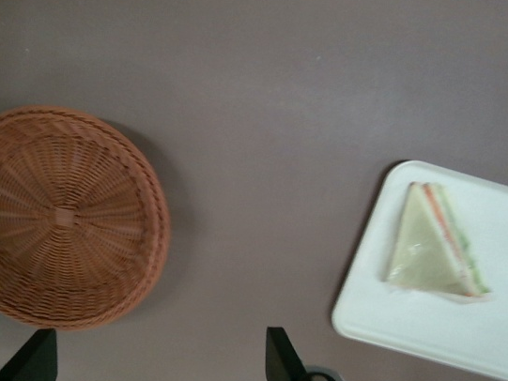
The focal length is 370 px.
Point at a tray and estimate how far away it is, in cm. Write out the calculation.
Position in the image: (416, 331)
Endpoints: (418, 356), (468, 176)
Span in the image = √((468 − 418)² + (356 − 176)²) = 187 px
Physical span ≈ 26.8 cm
Depth = focal length × physical span / span in the image = 370 × 26.8 / 187 = 53.0 cm
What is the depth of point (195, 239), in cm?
50.6
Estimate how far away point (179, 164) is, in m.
0.486
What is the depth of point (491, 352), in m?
0.524
